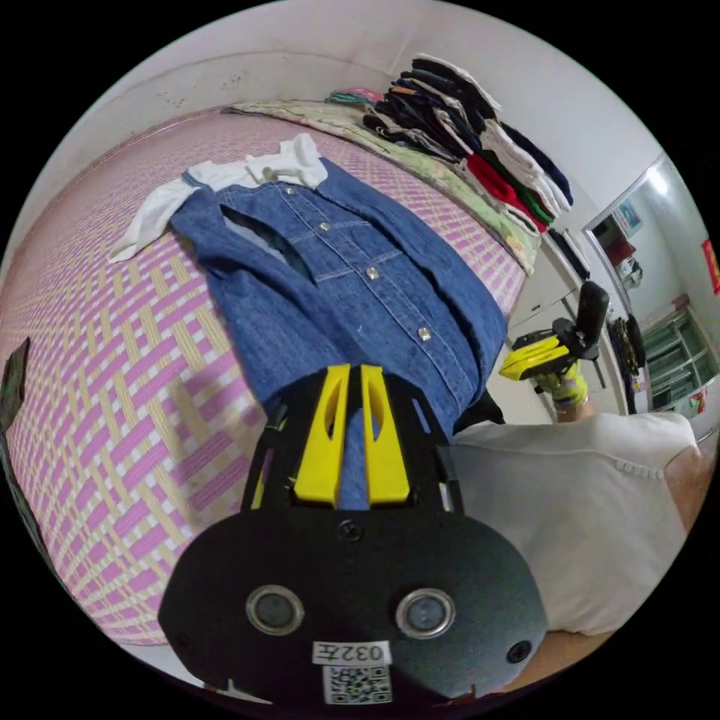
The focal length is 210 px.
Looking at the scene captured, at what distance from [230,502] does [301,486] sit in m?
0.145

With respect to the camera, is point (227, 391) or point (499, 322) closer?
point (227, 391)

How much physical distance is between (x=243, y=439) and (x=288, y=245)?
0.250 metres

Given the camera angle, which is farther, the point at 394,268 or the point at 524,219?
the point at 524,219

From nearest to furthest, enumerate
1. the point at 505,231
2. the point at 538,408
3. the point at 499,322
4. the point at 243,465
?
the point at 243,465 < the point at 499,322 < the point at 505,231 < the point at 538,408

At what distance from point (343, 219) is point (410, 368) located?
0.265m

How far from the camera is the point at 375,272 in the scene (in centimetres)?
27.1

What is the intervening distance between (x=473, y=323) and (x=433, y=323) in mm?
72

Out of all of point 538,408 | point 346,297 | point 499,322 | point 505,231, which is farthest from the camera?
point 538,408

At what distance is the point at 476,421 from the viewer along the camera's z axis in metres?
0.522

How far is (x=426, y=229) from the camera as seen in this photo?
32.9 centimetres

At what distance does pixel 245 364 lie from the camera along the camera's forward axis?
176mm

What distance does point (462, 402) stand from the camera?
10.24 inches

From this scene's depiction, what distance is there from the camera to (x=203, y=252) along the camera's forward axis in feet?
0.604

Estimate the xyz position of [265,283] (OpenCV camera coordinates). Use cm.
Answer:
(-10.2, -8.7, 19.6)

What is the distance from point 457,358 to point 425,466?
9.07 inches

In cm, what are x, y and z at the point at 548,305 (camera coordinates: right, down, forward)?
(133.3, -44.7, 113.0)

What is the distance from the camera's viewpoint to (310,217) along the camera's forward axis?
0.278m

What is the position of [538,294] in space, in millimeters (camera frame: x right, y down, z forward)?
(1246, -521, 1138)

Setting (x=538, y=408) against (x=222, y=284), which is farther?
(x=538, y=408)

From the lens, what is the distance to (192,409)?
6.07 inches

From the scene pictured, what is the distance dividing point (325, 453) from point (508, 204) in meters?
0.823

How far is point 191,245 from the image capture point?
20.3cm
